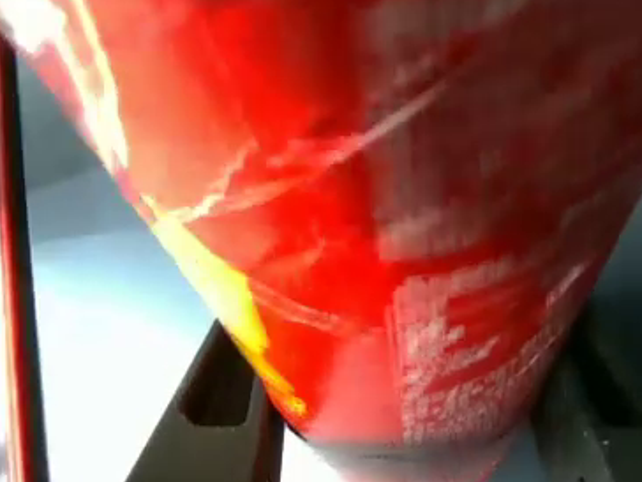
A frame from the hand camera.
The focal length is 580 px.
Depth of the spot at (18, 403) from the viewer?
22.0 centimetres, roughly.
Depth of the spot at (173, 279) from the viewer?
23.7 centimetres, roughly.
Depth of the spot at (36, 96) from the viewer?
29.3 centimetres, roughly.
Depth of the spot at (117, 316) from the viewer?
23.4 centimetres, roughly.
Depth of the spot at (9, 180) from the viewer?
26.9 centimetres, roughly.
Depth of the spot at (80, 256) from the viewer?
25.0 centimetres, roughly.
